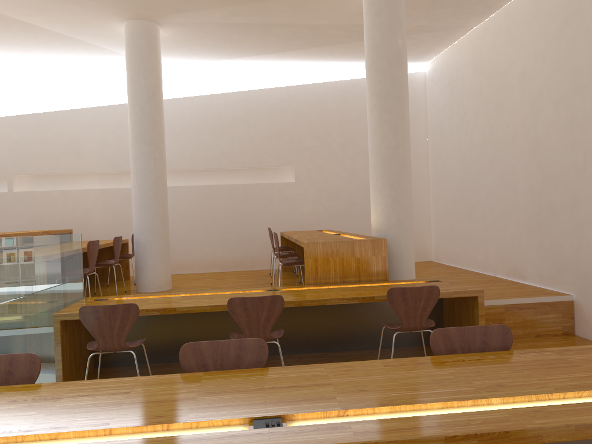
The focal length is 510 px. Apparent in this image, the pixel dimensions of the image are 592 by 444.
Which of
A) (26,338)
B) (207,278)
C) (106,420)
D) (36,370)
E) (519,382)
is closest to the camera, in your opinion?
(106,420)

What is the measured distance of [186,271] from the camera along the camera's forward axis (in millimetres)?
8086

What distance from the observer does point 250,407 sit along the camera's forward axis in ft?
5.59

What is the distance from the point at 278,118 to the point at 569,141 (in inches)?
178

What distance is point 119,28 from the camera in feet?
21.1

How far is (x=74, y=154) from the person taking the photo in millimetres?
7898

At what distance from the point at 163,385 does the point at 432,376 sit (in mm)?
1029

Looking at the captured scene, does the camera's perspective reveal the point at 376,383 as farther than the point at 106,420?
Yes

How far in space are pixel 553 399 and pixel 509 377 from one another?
195mm

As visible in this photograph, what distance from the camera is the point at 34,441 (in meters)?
1.56

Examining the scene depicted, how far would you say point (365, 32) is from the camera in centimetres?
523

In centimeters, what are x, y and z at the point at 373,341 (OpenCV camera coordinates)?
(69, 108, 460)

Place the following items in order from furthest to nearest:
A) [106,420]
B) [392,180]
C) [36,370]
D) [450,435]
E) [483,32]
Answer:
[483,32] > [392,180] > [36,370] > [106,420] > [450,435]

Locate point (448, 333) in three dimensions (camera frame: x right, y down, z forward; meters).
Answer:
(0.69, 0.51, 2.33)

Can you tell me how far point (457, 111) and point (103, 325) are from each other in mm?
5702

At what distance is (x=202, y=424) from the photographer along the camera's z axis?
1610 mm

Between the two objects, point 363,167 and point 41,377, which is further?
point 363,167

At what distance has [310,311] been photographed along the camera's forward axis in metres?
4.54

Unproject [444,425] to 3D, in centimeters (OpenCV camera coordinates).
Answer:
(43, 60, 150)

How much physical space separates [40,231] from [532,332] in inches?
220

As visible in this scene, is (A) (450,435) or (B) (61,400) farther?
(B) (61,400)

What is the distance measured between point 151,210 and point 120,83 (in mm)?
2972

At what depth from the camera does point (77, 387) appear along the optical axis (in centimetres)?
199
